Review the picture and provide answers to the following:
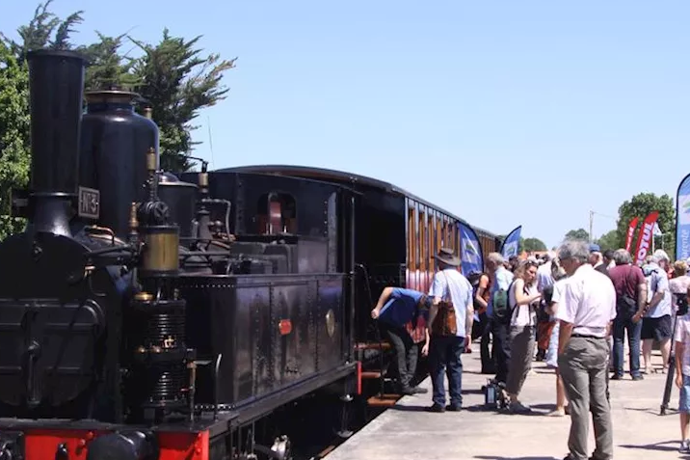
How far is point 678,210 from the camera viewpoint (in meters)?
19.9

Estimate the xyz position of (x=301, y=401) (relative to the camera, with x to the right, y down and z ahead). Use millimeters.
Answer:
(-377, 1478, 9464)

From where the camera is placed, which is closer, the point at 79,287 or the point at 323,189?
the point at 79,287

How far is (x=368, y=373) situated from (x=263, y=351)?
429cm

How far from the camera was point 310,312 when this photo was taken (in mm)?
9024

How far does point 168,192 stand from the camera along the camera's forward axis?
7.97 metres

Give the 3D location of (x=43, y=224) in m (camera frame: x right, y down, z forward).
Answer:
(-1.83, -0.03, 6.76)

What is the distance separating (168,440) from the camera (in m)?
6.20

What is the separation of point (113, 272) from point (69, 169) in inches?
28.5

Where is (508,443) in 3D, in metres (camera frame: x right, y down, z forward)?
(1.41, 1.84, 9.47)

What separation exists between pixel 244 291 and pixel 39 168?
4.83ft

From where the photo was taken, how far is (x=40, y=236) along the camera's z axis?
6640 millimetres

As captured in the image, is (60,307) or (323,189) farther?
(323,189)

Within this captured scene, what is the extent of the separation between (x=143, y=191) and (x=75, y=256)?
0.95m

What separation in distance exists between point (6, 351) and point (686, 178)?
15.4m

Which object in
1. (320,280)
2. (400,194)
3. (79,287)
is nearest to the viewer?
(79,287)

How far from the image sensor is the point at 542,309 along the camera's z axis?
12.1m

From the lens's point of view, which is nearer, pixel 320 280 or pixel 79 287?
pixel 79 287

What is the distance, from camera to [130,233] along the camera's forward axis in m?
7.27

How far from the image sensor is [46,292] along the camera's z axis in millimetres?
6622

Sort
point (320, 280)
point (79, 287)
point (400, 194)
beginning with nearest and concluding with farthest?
point (79, 287), point (320, 280), point (400, 194)

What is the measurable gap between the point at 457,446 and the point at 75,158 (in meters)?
4.20

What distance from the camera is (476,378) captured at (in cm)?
1517
